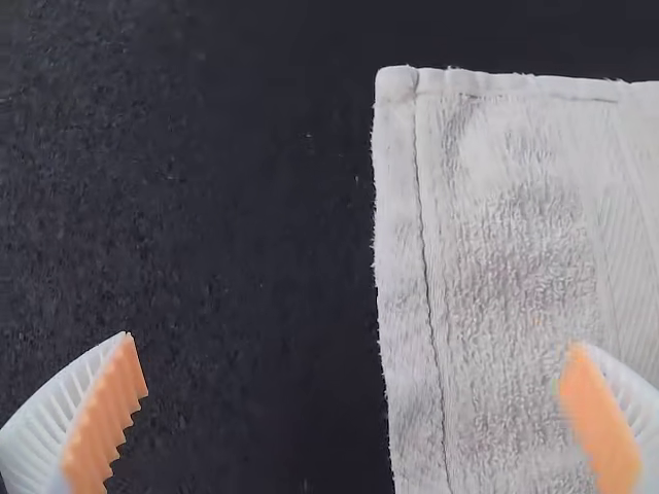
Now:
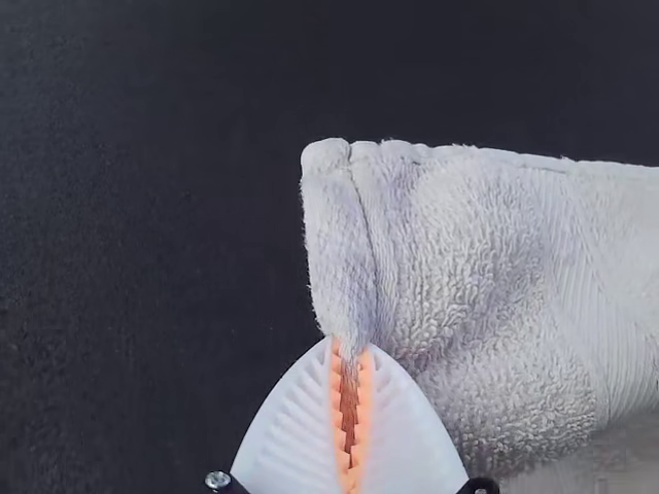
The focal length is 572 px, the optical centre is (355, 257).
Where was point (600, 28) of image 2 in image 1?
out of view
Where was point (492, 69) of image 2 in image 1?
out of view
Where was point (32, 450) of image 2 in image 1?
out of view
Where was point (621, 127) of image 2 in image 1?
out of view
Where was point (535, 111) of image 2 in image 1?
out of view
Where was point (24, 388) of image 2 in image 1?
out of view
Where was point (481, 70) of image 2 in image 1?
out of view
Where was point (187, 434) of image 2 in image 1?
out of view
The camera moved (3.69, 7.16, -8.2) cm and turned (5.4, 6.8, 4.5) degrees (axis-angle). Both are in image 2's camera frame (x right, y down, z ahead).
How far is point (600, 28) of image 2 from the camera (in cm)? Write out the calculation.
Match in image 1: out of view, so can't triangulate
Depth by eye ≈ 29.7 cm
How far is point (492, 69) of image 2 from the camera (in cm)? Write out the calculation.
Match in image 1: out of view, so can't triangulate
Depth by eye ≈ 26.9 cm
